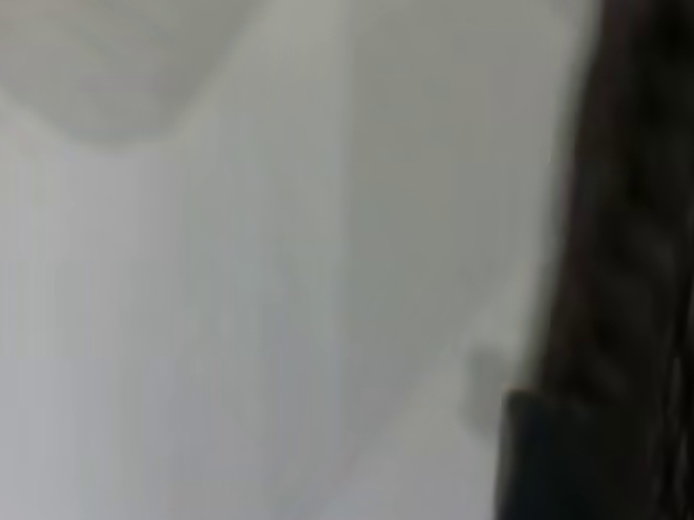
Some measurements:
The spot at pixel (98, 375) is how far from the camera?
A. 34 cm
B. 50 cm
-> A
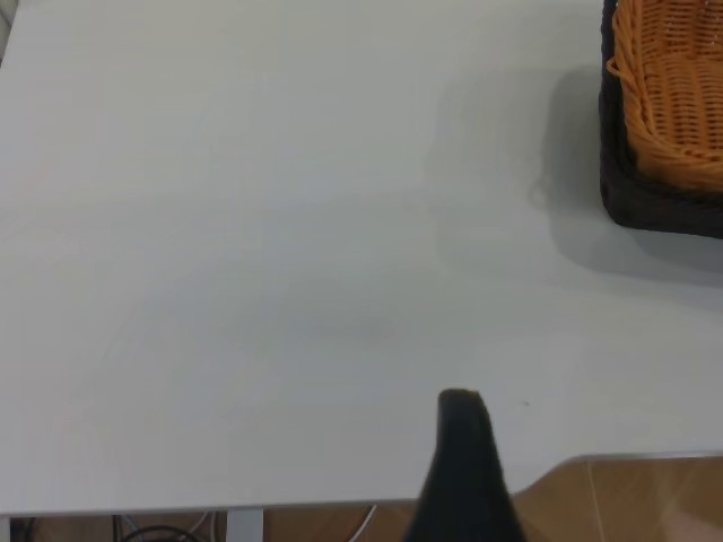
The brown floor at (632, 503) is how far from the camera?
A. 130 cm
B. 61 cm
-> A
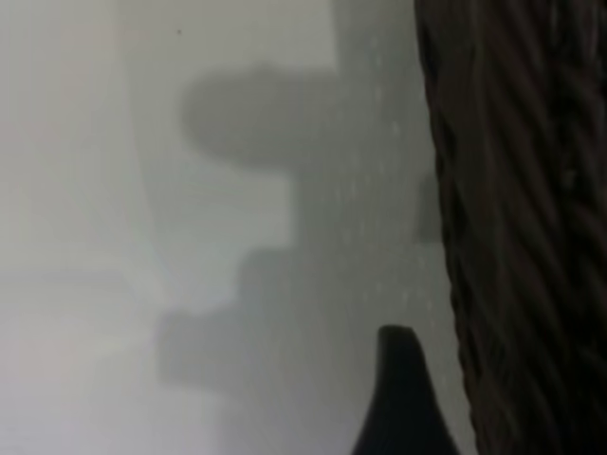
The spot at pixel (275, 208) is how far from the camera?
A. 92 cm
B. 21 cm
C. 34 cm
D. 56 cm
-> B
